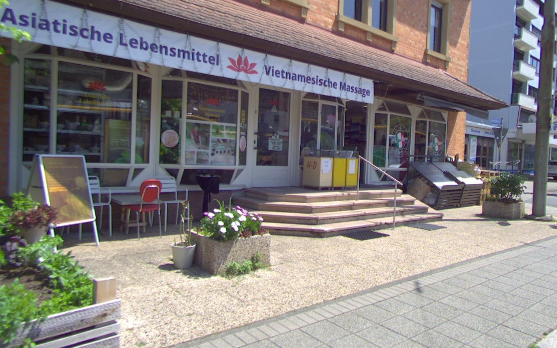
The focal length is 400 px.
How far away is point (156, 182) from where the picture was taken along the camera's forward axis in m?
7.06

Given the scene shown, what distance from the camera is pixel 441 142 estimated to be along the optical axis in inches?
489

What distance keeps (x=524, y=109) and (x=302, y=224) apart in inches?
1327

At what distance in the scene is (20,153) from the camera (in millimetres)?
5911

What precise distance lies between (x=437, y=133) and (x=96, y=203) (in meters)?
11.0

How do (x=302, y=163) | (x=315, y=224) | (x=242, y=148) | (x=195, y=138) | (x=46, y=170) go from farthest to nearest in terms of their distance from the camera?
(x=302, y=163), (x=242, y=148), (x=195, y=138), (x=315, y=224), (x=46, y=170)

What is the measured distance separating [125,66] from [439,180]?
8357 mm

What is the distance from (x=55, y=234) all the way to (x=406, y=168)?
29.6ft

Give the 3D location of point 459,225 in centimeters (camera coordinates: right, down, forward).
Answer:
(377, 102, 806)

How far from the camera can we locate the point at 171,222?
7.20 metres

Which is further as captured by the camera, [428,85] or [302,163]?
[428,85]

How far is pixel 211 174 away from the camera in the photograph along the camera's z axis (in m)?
7.25

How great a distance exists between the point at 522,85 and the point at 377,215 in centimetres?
3408

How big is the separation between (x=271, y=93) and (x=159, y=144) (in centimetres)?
369

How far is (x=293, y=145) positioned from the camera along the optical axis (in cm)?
900

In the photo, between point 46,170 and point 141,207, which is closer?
point 46,170

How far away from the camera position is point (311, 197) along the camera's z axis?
752 centimetres

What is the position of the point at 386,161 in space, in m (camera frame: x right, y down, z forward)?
(2.95, -0.34, 10.62)

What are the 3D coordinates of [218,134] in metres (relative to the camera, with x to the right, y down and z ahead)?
(-1.12, -0.72, 7.56)

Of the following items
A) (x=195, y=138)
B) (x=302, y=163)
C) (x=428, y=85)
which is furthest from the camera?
(x=428, y=85)

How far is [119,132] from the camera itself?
6708 millimetres

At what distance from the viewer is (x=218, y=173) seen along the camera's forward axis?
311 inches
